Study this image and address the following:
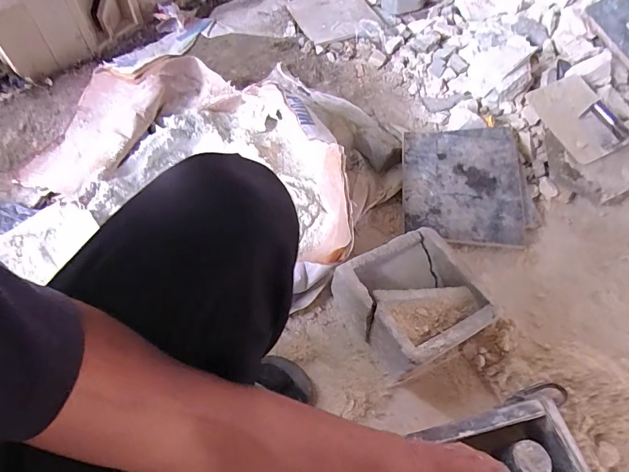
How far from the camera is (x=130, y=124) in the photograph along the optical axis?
822mm

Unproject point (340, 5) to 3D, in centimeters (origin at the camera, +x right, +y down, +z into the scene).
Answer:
(8.1, -71.8, 120.7)

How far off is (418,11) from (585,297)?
0.988 m

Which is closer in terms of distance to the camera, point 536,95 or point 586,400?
point 586,400

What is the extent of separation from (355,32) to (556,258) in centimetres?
84.7

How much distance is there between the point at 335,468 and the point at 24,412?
0.237 metres

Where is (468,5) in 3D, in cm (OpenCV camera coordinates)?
(48.2, -72.4, 121.7)

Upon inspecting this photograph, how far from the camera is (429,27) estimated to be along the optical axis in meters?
1.180

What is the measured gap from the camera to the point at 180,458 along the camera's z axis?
0.254 metres

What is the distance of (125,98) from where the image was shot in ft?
2.952

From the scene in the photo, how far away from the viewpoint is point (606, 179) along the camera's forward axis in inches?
32.34

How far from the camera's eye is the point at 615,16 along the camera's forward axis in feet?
3.316

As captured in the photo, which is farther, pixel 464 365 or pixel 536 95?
pixel 536 95

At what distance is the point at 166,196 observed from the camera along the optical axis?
0.268 meters

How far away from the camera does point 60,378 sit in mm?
208

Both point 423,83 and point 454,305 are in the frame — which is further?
point 423,83

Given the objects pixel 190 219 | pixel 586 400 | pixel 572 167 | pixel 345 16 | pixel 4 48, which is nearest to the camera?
pixel 190 219

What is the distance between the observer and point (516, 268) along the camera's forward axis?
793 mm

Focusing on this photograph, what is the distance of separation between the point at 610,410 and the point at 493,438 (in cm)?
21.5

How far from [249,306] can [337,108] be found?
82.4 cm

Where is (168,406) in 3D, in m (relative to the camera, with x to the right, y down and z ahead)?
(-0.091, 0.106, 0.243)

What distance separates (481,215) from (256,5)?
3.163 ft

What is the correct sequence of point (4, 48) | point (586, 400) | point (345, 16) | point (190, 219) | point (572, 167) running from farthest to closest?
point (345, 16)
point (4, 48)
point (572, 167)
point (586, 400)
point (190, 219)
